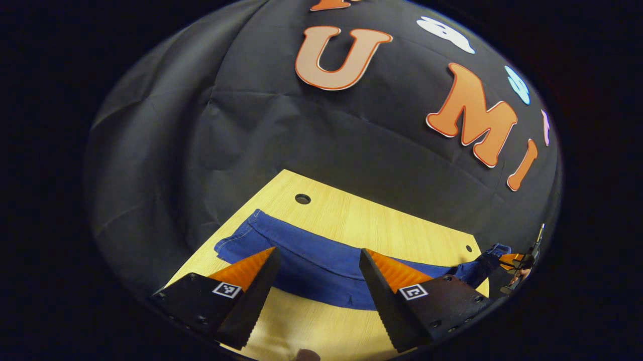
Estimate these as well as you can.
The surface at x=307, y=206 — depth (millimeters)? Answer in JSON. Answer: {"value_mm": 590}
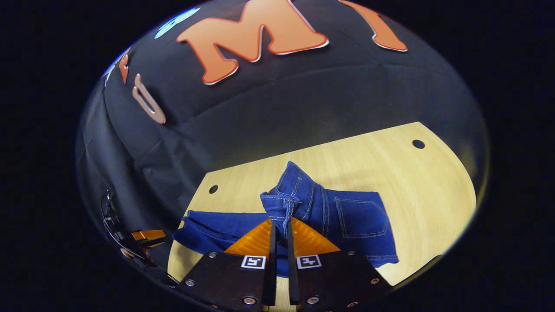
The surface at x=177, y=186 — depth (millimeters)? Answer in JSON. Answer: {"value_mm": 678}
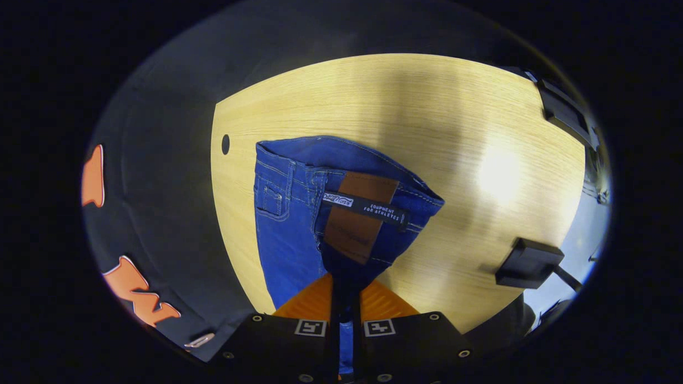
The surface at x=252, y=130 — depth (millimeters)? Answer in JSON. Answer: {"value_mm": 279}
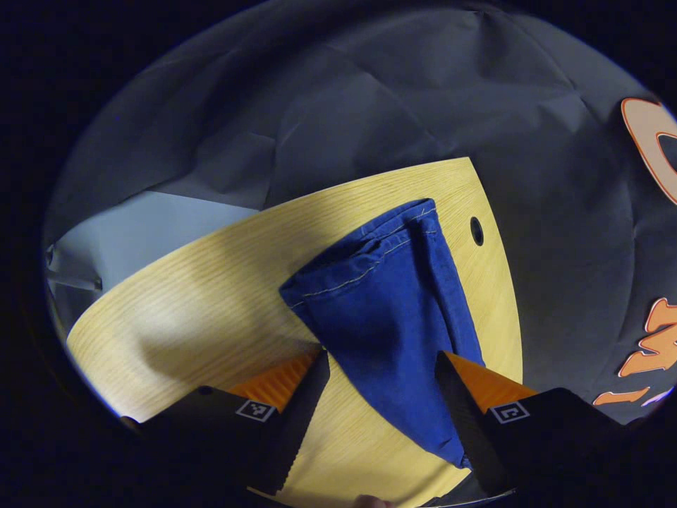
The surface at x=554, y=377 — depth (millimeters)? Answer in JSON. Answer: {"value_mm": 421}
